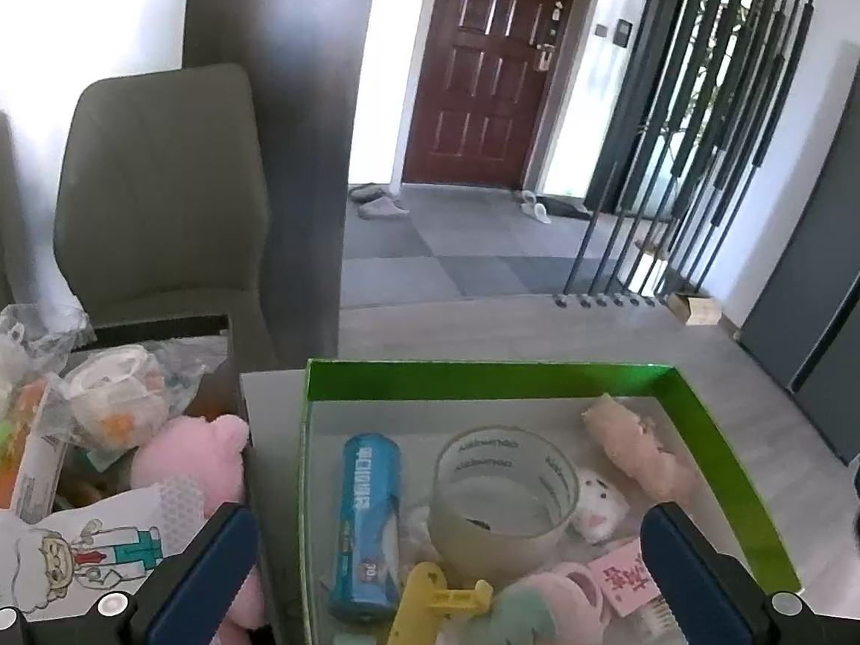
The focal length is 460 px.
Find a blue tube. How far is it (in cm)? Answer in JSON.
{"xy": [365, 527], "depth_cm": 22.7}
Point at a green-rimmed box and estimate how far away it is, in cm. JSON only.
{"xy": [485, 377], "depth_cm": 29.1}
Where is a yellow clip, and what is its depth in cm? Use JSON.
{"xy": [417, 639], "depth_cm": 19.1}
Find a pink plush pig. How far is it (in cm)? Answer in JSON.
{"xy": [194, 460], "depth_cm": 13.9}
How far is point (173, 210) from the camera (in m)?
0.711
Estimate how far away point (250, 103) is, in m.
0.713
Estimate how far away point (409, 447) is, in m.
0.273
